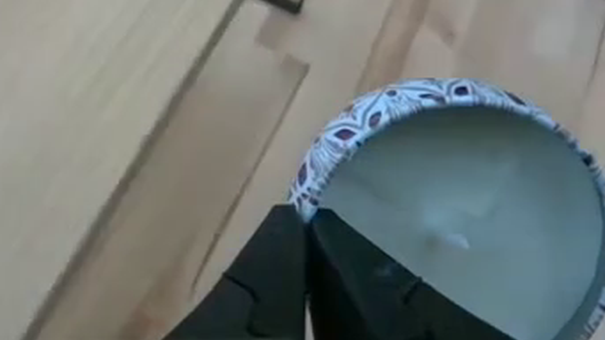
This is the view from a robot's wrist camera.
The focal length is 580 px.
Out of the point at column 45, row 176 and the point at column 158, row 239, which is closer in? the point at column 45, row 176
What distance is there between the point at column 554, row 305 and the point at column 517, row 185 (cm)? 2.8 centimetres
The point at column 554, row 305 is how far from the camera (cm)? 13.5 centimetres
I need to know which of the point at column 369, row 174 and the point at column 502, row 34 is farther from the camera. the point at column 502, row 34
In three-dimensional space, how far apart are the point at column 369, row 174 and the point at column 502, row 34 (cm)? 33.5 centimetres
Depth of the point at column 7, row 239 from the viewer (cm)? 15.9 centimetres
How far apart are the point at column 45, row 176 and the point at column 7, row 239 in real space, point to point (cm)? 2.1 centimetres
